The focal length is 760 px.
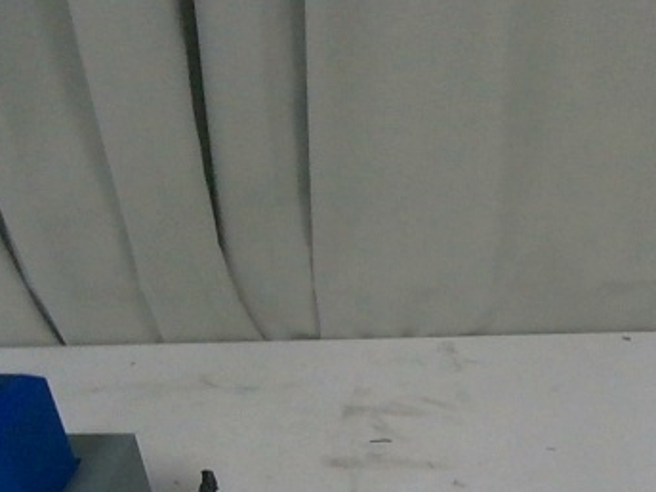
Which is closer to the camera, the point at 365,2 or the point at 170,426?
the point at 365,2

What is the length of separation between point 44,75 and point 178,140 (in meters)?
0.093

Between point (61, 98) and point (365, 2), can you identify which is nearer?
point (365, 2)

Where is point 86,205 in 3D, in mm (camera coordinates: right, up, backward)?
(-171, 28, -577)

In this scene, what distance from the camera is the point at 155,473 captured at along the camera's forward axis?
0.506 metres

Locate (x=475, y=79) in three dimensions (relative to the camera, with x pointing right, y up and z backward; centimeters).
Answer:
(9.6, 10.8, -49.8)

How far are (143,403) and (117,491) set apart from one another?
0.196m

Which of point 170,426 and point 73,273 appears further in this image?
point 73,273

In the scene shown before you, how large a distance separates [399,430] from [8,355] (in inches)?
13.59

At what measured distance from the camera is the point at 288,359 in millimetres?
616

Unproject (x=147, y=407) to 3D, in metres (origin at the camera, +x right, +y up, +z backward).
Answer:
(-0.132, -0.120, -0.574)

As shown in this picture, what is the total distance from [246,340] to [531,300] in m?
0.237

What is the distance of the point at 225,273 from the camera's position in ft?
1.948

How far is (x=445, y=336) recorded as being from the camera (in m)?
0.623

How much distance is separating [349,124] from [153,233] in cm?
16.7

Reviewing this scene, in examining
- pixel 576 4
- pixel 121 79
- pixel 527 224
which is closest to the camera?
pixel 576 4

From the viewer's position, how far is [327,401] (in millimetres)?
559

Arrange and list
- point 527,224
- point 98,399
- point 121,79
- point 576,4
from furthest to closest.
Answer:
point 98,399, point 527,224, point 121,79, point 576,4

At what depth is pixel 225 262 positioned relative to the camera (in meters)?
0.591

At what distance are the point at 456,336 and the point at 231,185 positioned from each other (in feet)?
0.719

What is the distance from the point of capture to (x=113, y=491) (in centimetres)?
38.1

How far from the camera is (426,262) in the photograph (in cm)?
57.7

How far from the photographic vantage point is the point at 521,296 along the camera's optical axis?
0.589 meters
